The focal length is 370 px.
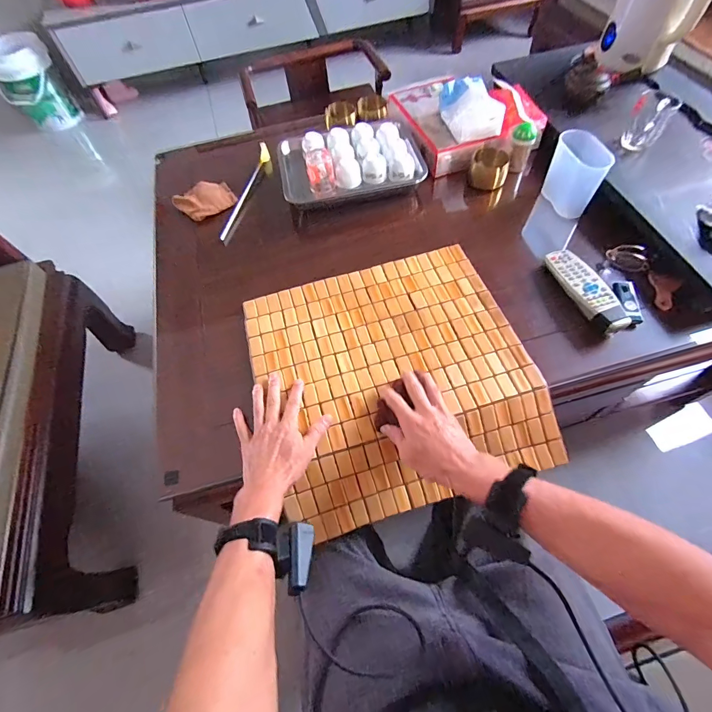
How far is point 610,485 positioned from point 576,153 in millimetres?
908

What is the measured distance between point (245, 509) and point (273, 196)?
2.297 feet

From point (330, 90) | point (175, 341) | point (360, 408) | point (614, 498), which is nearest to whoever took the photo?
point (360, 408)

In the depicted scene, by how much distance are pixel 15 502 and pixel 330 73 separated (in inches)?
68.71

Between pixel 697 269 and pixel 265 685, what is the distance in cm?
78.4

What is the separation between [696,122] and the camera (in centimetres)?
79.7

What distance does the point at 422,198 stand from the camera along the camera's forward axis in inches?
32.91

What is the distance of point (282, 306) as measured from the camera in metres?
0.658

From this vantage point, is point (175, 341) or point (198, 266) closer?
point (175, 341)

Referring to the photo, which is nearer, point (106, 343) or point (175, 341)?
point (175, 341)

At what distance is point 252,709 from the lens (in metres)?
0.277

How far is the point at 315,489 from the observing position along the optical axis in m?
0.525

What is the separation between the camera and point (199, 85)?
2.212 meters

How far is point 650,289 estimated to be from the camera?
0.624 m

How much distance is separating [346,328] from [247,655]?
1.444ft

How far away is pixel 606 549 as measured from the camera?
33.3cm

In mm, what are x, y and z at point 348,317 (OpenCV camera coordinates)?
(-13, -66, 639)

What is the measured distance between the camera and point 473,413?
541 mm

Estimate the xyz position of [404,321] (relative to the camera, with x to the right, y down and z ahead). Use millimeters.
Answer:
(81, -57, 621)

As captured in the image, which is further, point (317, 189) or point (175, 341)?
point (317, 189)

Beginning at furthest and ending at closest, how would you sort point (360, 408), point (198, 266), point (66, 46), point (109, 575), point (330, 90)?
point (66, 46), point (330, 90), point (109, 575), point (198, 266), point (360, 408)

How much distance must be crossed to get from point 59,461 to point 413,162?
3.247 feet

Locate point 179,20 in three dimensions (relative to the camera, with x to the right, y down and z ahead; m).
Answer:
(-0.925, -1.761, 1.957)
